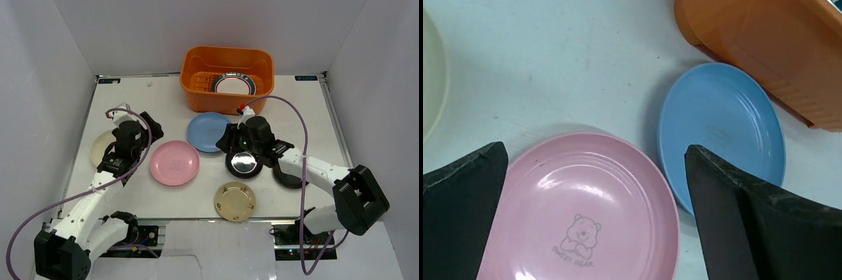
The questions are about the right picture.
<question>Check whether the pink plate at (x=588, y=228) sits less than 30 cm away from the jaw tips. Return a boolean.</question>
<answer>True</answer>
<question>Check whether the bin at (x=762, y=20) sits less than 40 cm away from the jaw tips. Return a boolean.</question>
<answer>True</answer>
